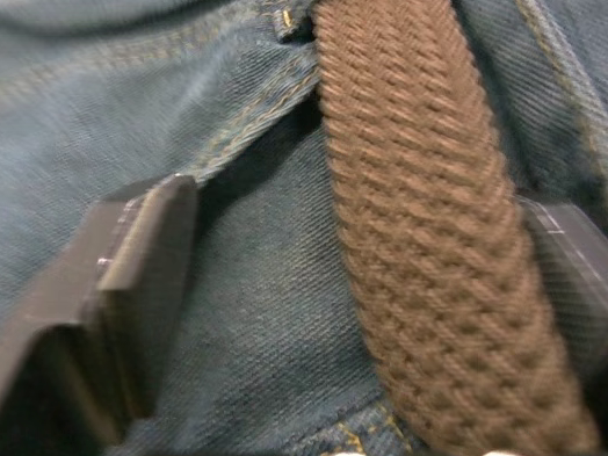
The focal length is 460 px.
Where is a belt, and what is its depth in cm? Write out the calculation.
Pixel: (420, 211)
Opposite edges: (341, 243), (513, 187)
Size in the image = √((513 − 341)² + (243 − 187)²) = 181 px
True size ≈ 3.0 cm
Distance from the camera = focal length × true size ÷ size in the image = 460 × 3.0 ÷ 181 = 7.6 cm
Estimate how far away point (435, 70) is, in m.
0.084
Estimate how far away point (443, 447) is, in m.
0.063
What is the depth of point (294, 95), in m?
0.103
